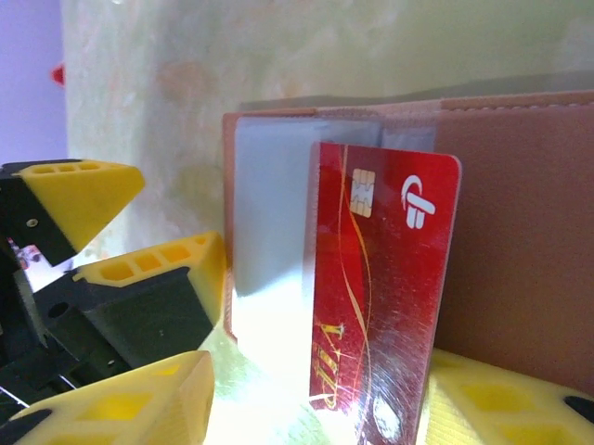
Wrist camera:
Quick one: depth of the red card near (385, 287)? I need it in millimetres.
around 80 millimetres
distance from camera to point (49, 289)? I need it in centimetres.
around 12.2 centimetres
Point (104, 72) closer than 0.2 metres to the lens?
nope
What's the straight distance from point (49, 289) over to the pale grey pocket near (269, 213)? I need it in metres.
around 0.079 metres
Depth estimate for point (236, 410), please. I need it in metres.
around 0.186 metres
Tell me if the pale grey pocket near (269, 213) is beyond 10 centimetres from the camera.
yep
